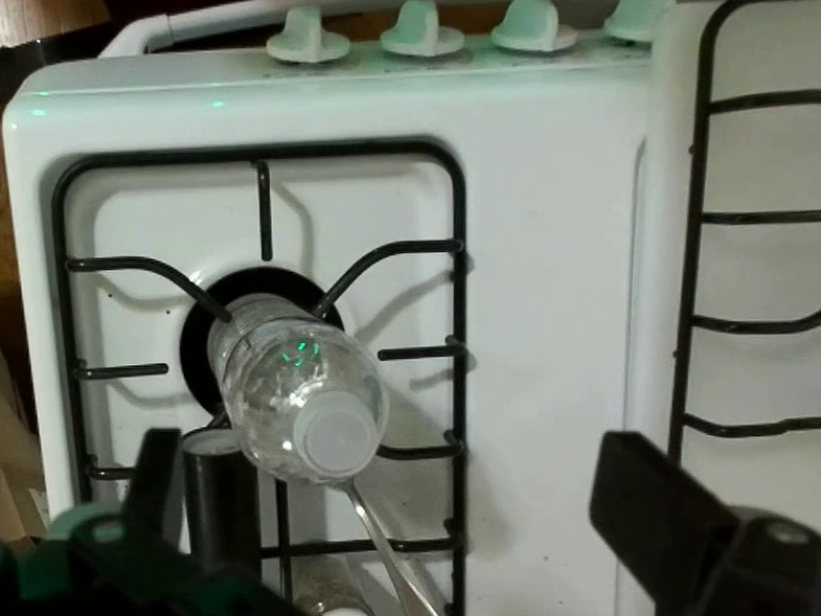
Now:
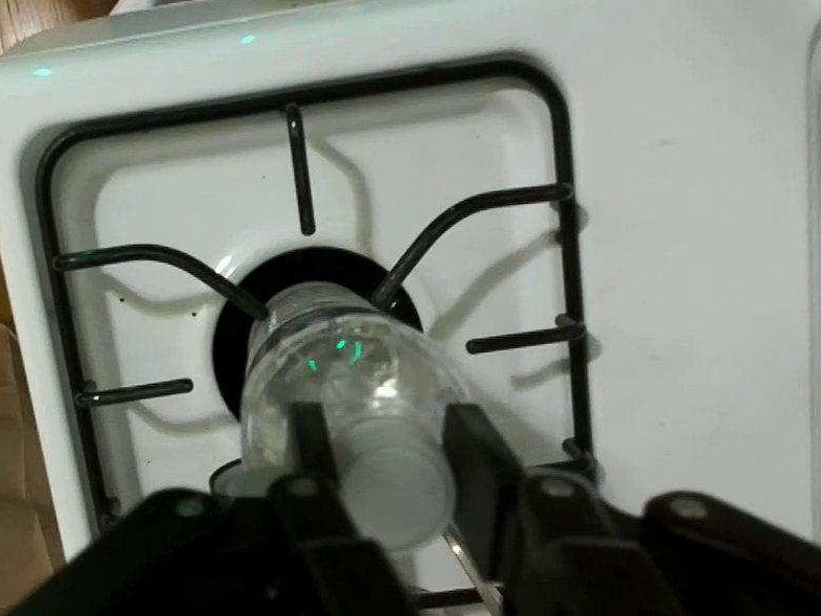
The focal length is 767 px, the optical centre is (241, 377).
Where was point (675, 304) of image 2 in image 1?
[532, 335]
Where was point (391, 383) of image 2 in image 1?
[325, 378]
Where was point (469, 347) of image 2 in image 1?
[379, 355]
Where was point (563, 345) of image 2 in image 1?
[449, 359]
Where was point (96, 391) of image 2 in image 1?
[88, 368]
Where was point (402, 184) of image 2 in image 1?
[339, 225]
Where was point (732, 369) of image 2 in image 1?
[569, 386]
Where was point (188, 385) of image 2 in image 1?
[165, 368]
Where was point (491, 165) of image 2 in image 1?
[406, 217]
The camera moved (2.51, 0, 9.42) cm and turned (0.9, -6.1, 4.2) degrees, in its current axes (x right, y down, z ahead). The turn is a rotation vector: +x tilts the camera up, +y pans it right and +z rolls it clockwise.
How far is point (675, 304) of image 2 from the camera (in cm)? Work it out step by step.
Match in image 1: (532, 335)
Lens distortion: small
Without the rotation = (532, 335) rotated by (-0.9, 6.1, -4.2) degrees = (626, 320)
Shift in x = 626 - 675 = -49 px
Pixels from centre = 626 - 241 = 385 px
Depth = (focal length * move right - pixels from centre * move ahead) / shift = (767 * 2.51 - 385 * 9.42) / (-49) = (1925.17 - 3626.7) / (-49) = -1701.53 / (-49) = 34.7 cm
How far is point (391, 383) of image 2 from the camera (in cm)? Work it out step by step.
Match in image 1: (325, 378)
Lens distortion: small
Without the rotation = (325, 378) rotated by (-0.9, 6.1, -4.2) degrees = (409, 381)
Shift in x = 409 - 391 = 18 px
Pixels from centre = 409 - 241 = 168 px
Depth = (focal length * move right - pixels from centre * move ahead) / shift = (767 * 2.51 - 168 * 9.42) / 18 = (1925.17 - 1582.56) / 18 = 342.61 / 18 = 19.0 cm
